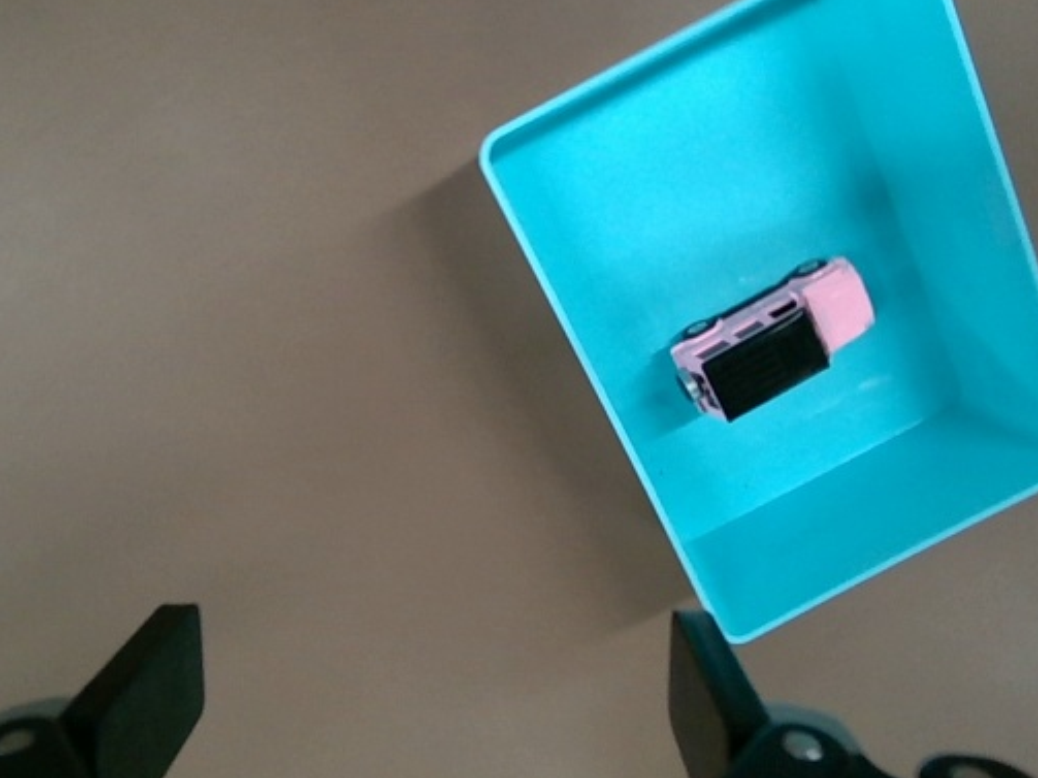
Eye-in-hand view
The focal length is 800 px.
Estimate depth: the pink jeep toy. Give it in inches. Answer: 18.6 inches
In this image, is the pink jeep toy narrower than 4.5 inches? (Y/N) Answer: Y
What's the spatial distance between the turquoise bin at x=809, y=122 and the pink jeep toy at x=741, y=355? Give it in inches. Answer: 6.1 inches
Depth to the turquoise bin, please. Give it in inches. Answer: 19.4 inches
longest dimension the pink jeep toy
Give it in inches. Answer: 5.0 inches
